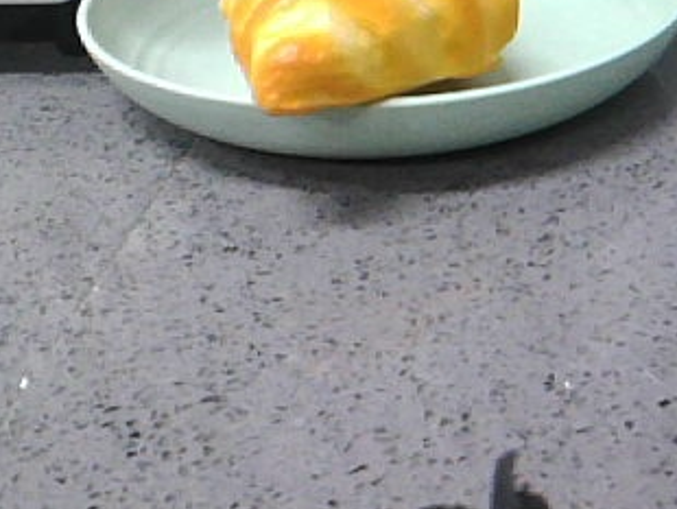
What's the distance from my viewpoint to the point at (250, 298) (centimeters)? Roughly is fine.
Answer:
26 cm
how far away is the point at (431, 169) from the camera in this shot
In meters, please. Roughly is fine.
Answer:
0.30 m
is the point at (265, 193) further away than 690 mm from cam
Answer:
nope
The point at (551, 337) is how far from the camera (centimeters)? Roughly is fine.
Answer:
23 cm
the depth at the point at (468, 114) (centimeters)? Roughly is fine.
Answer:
28 cm
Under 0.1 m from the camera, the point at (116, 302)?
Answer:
nope
